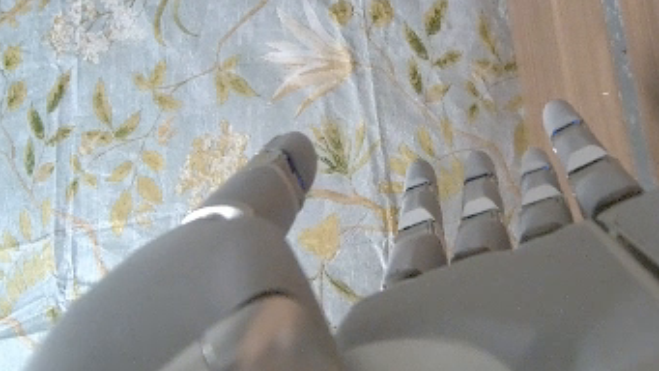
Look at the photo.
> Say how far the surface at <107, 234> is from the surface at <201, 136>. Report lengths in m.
approximately 0.130 metres
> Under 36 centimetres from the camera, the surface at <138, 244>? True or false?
false
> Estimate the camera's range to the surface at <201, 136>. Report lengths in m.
approximately 0.486 metres
